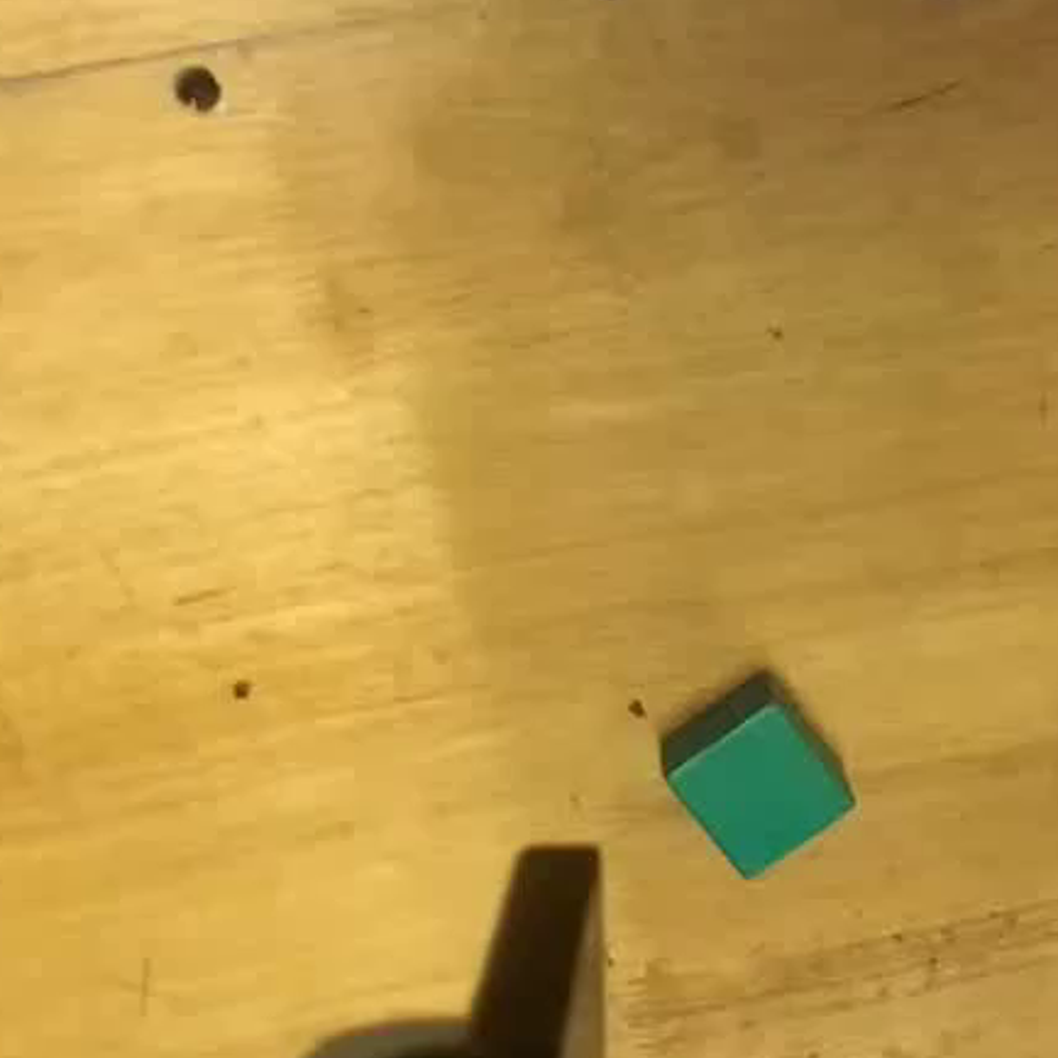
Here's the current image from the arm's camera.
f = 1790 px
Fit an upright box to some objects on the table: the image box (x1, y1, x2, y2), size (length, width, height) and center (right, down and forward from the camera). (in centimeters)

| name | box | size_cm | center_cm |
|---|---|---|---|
| green cube | [662, 674, 853, 877] | [3.6, 3.3, 2.6] | [5.3, 5.5, 41.8] |

